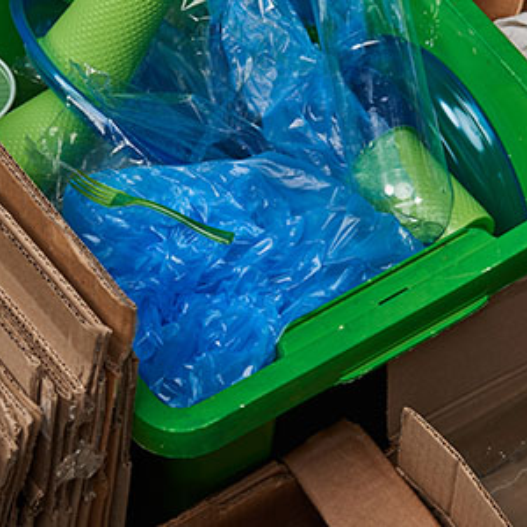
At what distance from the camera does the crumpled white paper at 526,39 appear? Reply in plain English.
Somewhere near 1.56 m.
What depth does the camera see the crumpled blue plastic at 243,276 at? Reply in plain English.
Depth: 1.35 m.
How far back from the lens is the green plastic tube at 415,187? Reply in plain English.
The depth is 1.40 m.
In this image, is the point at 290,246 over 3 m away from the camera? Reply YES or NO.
NO.
